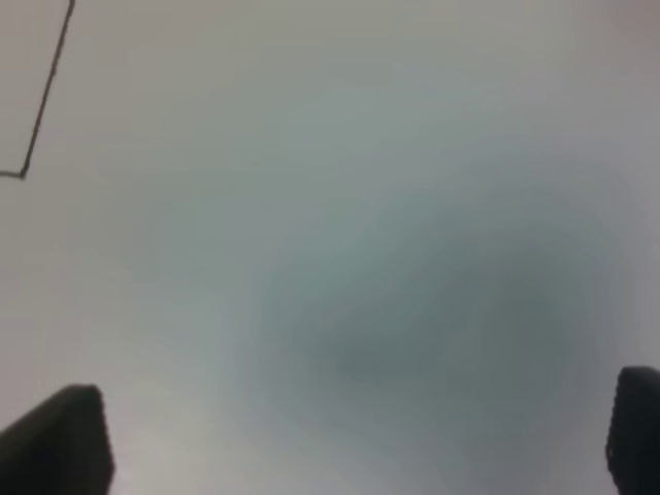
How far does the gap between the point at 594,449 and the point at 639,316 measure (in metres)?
0.070

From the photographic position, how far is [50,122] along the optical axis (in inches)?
12.32

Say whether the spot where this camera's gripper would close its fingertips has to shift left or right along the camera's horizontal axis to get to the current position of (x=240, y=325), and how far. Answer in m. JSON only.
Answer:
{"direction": "left", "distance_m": 0.046}

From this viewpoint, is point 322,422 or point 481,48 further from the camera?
point 481,48

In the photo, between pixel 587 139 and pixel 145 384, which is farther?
pixel 587 139

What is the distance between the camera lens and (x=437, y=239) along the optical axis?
0.319 metres

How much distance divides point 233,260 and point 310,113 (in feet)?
0.283

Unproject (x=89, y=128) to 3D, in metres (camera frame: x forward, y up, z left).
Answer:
(0.314, 0.060, 0.121)

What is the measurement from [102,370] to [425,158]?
189mm

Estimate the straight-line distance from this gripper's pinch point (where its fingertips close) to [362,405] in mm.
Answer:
185

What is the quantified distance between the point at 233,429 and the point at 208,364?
0.105 ft

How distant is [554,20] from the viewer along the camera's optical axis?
34.8cm

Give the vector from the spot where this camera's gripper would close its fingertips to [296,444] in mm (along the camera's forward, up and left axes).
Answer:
(173, -62, 19)

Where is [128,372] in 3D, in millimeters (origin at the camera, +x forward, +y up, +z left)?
(294, -58, 95)

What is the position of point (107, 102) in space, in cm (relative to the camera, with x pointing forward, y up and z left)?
(31.8, 7.3, 11.2)

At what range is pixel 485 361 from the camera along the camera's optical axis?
0.308m

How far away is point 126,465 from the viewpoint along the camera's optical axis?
286 millimetres

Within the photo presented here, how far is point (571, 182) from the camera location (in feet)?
1.085

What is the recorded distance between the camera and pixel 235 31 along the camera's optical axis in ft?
1.085

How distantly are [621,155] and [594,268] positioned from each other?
0.211 feet

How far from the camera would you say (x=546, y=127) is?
1.100 feet

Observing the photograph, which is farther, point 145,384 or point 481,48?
point 481,48

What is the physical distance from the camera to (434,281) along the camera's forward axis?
12.37 inches

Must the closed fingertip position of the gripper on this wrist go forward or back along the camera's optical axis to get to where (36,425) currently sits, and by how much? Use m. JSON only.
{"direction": "back", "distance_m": 0.021}

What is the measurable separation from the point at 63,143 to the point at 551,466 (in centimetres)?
28.2
